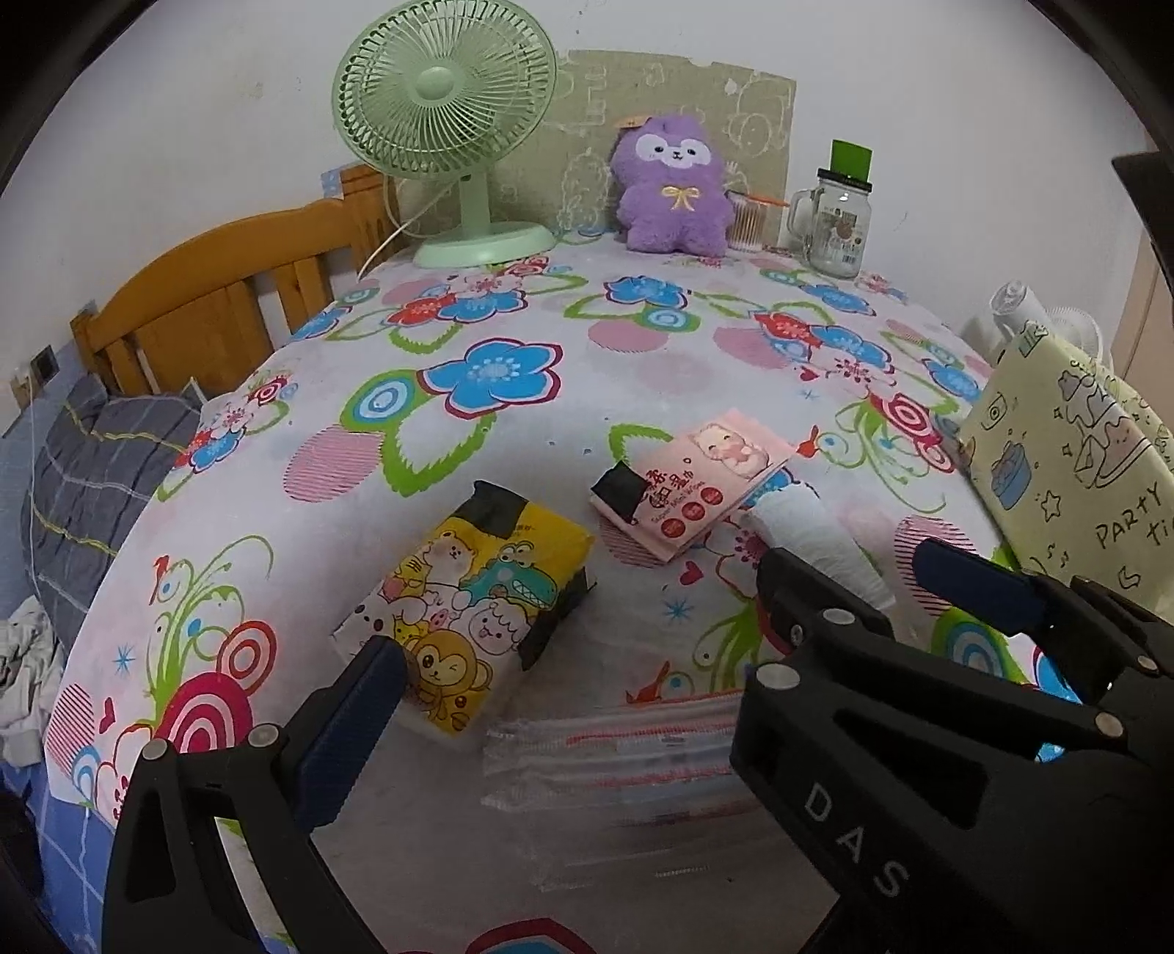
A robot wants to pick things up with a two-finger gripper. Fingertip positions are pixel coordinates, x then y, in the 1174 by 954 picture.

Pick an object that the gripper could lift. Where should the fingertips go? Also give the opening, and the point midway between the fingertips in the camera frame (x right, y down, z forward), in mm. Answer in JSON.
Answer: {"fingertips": [[655, 443], [765, 522]], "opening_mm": 61, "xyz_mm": [48, -14, 183]}

